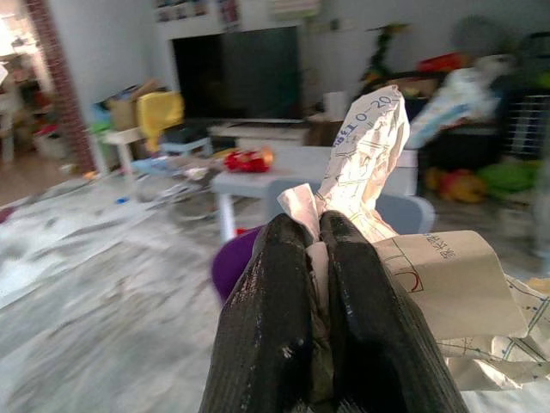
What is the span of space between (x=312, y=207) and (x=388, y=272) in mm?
29

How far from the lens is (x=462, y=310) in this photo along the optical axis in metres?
0.076

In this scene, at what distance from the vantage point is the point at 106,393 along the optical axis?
103.0cm

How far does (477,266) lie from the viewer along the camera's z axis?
0.078 m

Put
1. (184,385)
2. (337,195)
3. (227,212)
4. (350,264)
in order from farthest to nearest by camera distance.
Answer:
(227,212) > (184,385) > (337,195) > (350,264)

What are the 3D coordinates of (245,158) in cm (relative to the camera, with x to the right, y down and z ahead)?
(-10.3, -15.7, 127.9)

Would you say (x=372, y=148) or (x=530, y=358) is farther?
(x=372, y=148)

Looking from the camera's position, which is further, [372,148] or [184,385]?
[184,385]

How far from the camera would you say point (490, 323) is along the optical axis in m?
0.075

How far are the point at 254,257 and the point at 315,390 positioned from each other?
0.027 metres

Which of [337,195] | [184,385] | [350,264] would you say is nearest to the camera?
[350,264]

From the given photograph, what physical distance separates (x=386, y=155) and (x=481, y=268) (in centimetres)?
5.7

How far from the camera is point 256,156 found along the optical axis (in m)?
1.271

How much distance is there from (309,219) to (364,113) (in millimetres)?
66

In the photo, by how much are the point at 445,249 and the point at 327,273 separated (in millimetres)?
33

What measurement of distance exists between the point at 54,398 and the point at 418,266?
51.17 inches

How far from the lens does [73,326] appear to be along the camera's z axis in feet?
4.199

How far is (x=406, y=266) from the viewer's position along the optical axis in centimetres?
8.1

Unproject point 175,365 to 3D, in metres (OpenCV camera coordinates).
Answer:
(-0.307, 0.514, 1.095)

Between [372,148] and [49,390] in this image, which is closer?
[372,148]

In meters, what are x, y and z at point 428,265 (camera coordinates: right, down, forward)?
(0.036, 0.015, 0.080)

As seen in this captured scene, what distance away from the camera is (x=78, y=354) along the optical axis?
1.161 metres

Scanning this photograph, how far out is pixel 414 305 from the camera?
0.206 feet
